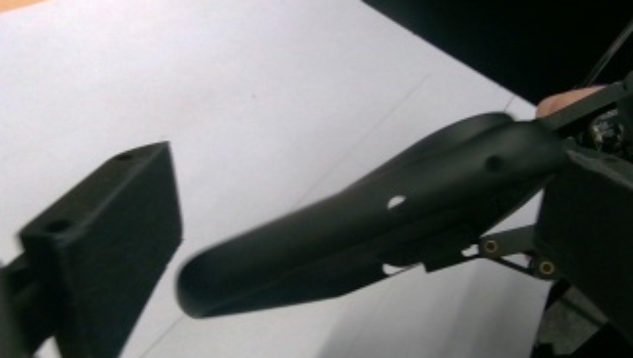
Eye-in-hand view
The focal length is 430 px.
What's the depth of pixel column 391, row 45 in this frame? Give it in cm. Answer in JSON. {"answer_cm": 50.8}
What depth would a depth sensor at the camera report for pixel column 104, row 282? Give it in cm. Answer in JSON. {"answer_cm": 7.4}
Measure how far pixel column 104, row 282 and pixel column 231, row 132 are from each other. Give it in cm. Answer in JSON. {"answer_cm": 28.9}
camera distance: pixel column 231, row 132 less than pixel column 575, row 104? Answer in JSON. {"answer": false}
